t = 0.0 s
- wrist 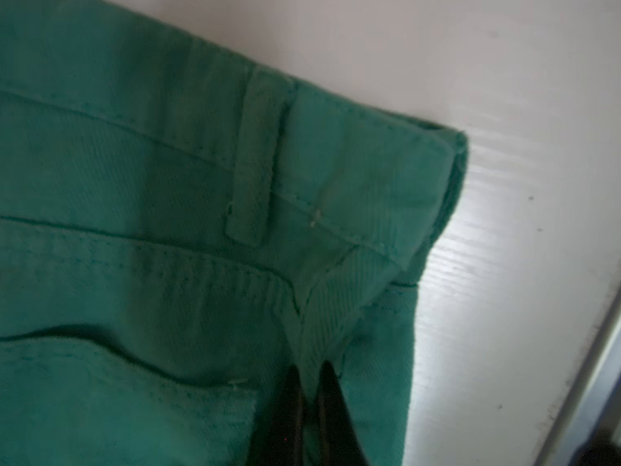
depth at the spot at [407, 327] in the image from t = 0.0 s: 4 inches
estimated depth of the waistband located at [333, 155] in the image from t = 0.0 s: 4 inches
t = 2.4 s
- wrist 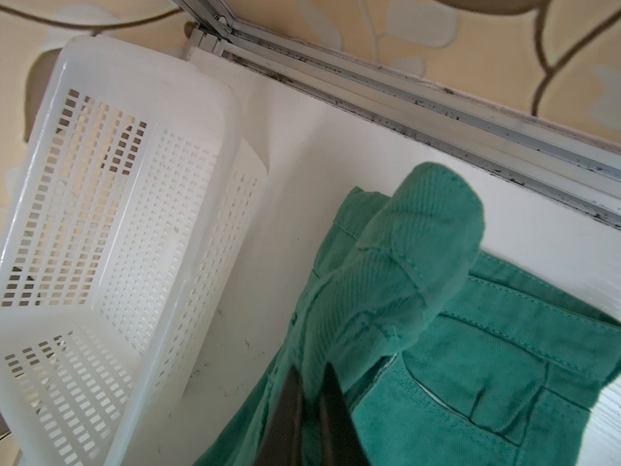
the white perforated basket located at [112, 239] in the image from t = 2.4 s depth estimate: 14 inches
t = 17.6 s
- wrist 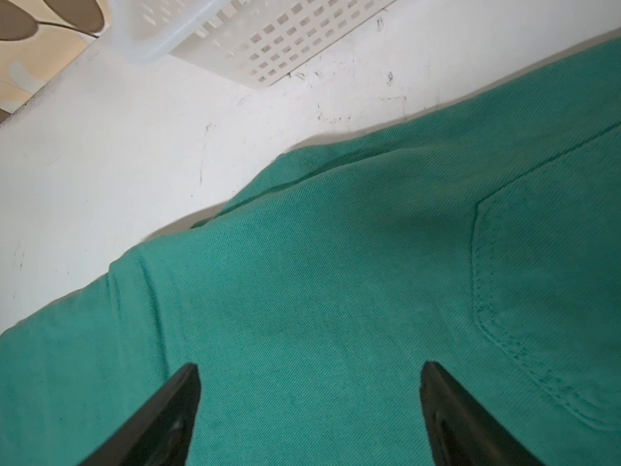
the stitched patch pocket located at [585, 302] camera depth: 5 inches
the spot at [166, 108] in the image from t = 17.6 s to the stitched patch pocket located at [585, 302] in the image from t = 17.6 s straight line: 14 inches
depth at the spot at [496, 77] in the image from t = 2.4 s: 9 inches
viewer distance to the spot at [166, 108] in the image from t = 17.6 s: 11 inches
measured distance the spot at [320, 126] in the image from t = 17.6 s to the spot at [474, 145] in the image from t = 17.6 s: 4 inches
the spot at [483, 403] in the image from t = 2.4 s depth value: 8 inches
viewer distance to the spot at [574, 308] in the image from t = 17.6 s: 5 inches
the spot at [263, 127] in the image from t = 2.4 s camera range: 11 inches
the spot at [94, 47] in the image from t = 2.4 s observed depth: 10 inches
